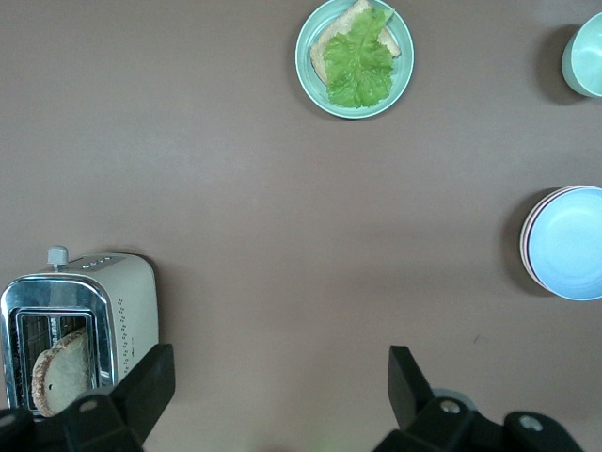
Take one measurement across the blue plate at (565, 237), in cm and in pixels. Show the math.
True span: about 18.8 cm
Edges: (564, 193), (564, 297)
Span in pixels = 297 - 193 = 104 px
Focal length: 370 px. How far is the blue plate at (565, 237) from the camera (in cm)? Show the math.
Distance = focal length * true span / span in pixels = 370 * 18.8 / 104 = 66.9 cm
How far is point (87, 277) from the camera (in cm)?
50.2
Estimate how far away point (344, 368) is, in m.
0.70
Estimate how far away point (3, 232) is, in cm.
65.3
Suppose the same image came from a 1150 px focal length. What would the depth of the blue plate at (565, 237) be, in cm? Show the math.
Distance = focal length * true span / span in pixels = 1150 * 18.8 / 104 = 207.9 cm
